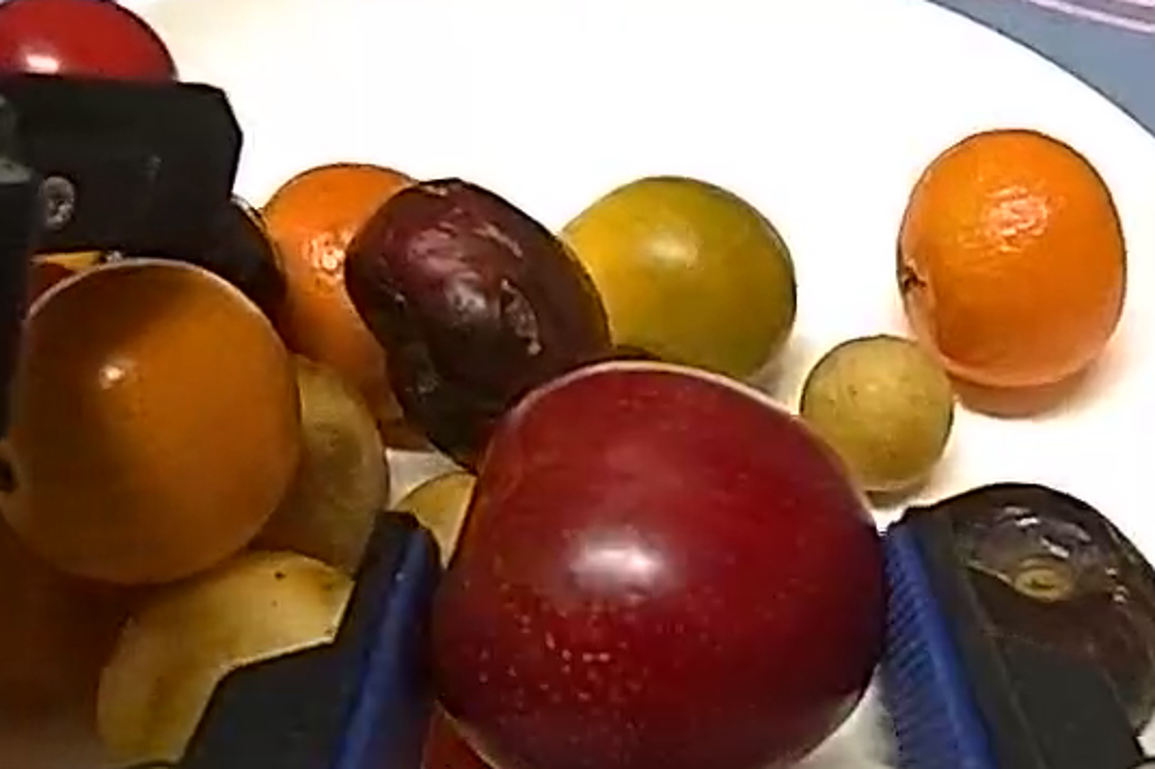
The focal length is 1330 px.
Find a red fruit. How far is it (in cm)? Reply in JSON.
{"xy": [657, 610], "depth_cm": 10.3}
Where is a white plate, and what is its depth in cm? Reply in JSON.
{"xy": [549, 63], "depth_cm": 29.9}
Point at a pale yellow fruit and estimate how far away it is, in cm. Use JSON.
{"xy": [273, 599], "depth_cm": 14.6}
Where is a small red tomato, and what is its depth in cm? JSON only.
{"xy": [57, 35], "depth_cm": 14.3}
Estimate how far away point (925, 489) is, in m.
0.218
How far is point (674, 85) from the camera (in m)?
0.297
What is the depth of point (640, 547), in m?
0.105
